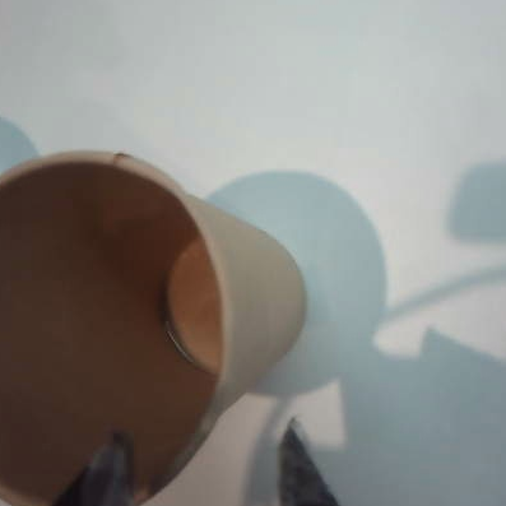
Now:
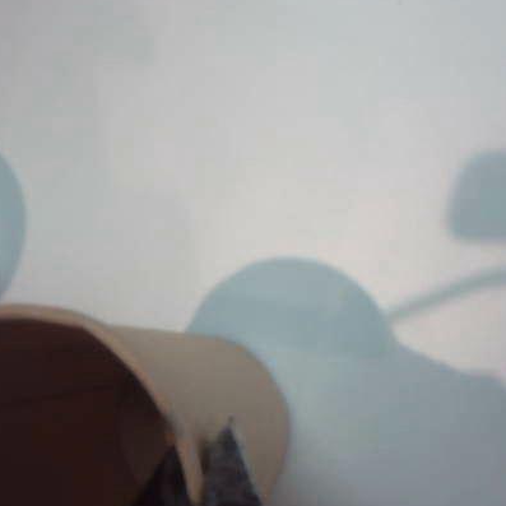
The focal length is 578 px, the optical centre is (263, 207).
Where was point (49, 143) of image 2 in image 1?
[69, 121]
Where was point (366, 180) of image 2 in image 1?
[361, 148]
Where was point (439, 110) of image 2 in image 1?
[425, 85]
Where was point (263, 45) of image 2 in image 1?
[267, 29]
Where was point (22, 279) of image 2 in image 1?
hidden
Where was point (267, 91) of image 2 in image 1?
[271, 70]
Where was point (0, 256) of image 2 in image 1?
hidden
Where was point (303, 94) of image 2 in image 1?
[305, 73]
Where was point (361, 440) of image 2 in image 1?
[358, 378]
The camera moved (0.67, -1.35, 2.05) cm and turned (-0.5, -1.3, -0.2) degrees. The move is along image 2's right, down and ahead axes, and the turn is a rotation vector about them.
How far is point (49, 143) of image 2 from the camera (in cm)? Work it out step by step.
In image 1: (69, 121)
Lens distortion: small
With the camera's turn undone = (69, 121) rotated by (0.5, 1.3, 0.2) degrees = (84, 116)
Parallax in x = 84 - 49 = 35 px
Pixels from centre = 84 - 263 = -179 px
Depth = (focal length * move right - pixels from centre * move ahead) / parallax = (578 * 0.67 - (-179) * 2.05) / 35 = (387.26 - (-366.95)) / 35 = 754.21 / 35 = 21.5 cm
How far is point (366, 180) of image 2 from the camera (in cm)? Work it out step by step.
In image 1: (361, 148)
Lens distortion: small
With the camera's turn undone = (361, 148) rotated by (0.5, 1.3, 0.2) degrees = (375, 143)
Parallax in y = 143 - 180 = -37 px
Pixels from centre = 143 - 207 = -64 px
Depth = (focal length * move down - pixels from centre * move ahead) / parallax = (578 * (-1.35) - (-64) * 2.05) / (-37) = (-780.3 - (-131.2)) / (-37) = -649.1 / (-37) = 17.5 cm
